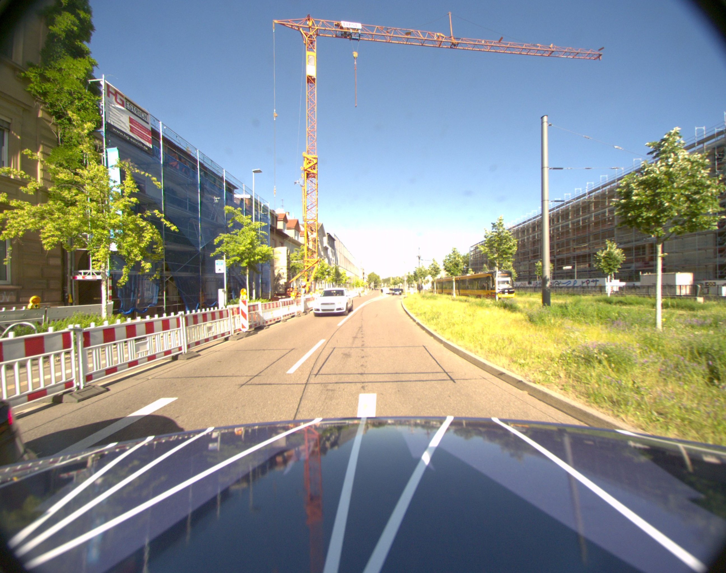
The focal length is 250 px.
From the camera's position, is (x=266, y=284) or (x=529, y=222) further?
(x=529, y=222)

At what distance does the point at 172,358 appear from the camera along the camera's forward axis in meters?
5.87

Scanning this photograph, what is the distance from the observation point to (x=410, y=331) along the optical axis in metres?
9.15

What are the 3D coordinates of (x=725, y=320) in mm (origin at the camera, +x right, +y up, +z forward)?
(11300, -983, 7983)

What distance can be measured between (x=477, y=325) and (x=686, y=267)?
50.8 meters

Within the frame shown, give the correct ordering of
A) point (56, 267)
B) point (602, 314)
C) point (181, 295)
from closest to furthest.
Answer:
point (602, 314) → point (56, 267) → point (181, 295)

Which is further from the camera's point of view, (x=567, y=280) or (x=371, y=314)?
(x=567, y=280)

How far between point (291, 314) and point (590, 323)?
1282cm

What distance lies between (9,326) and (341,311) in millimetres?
10981

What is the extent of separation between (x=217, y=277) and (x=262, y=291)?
32.9ft

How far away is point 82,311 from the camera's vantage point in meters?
8.79

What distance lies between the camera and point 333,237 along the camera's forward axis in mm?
67450

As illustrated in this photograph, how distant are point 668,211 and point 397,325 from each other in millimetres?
8289

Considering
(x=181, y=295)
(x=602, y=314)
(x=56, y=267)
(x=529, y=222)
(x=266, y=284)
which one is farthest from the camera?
(x=529, y=222)

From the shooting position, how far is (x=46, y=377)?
5554 millimetres

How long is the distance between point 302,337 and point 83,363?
546 cm

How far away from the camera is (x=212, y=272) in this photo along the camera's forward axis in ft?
60.5

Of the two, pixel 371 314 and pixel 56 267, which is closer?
pixel 56 267

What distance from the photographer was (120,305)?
12398 mm

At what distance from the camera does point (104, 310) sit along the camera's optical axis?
31.4ft

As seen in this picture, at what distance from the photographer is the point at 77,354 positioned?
13.0 feet

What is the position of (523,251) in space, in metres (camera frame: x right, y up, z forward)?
(49.61, 11.68, 79.60)

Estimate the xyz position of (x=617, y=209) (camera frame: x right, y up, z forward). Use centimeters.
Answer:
(736, 231, 742)
